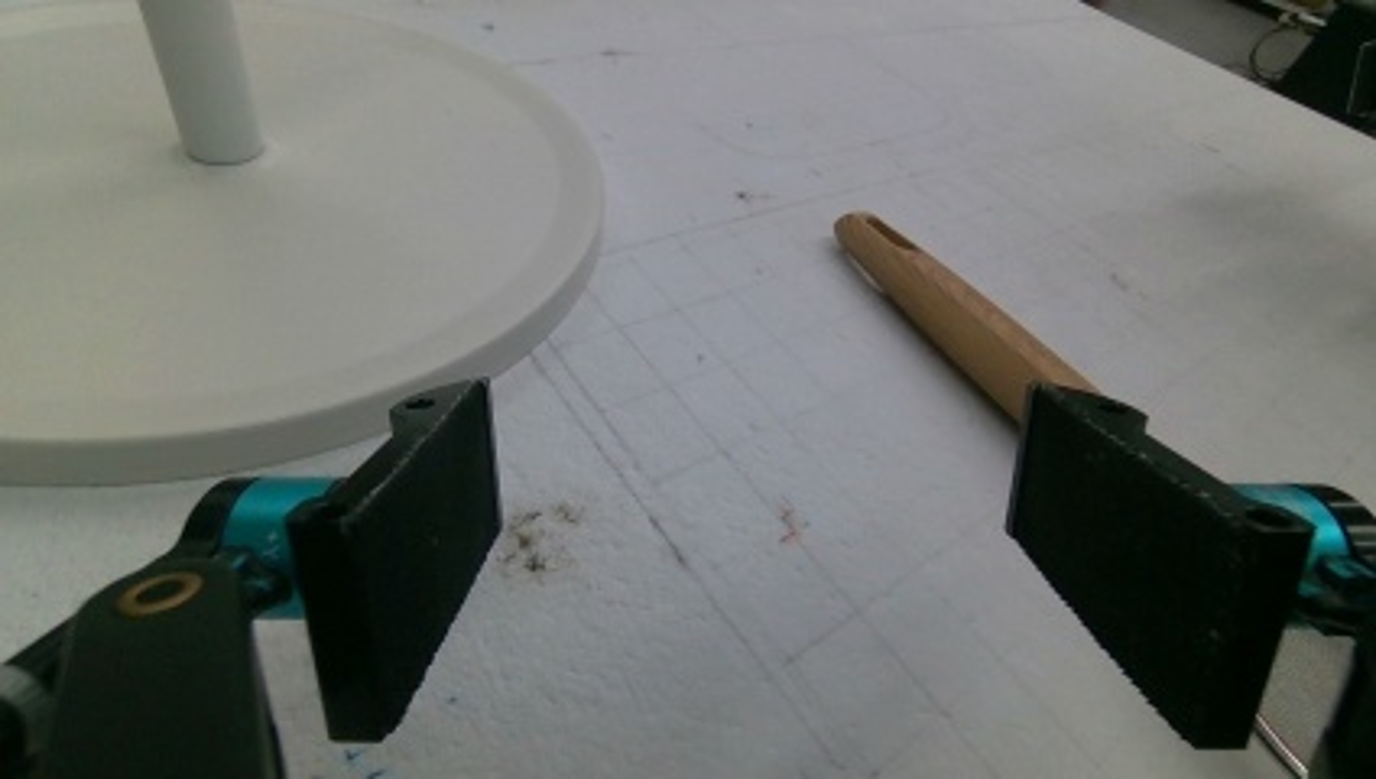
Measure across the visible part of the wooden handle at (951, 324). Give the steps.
True size ≈ 2.0 cm
Endpoints: (937, 342), (978, 292)
Size in pixels = √((978 − 937)² + (342 − 292)²) = 65 px
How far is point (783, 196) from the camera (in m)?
0.262
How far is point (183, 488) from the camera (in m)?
0.137
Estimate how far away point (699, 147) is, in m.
0.275
